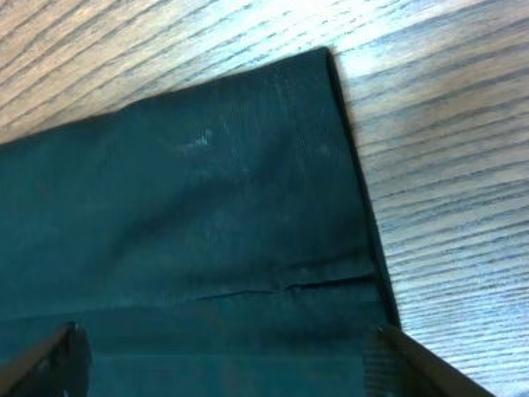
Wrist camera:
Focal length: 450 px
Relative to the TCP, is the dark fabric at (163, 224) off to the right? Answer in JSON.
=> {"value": false}
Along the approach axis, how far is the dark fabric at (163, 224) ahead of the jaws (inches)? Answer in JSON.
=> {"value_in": 4.8}
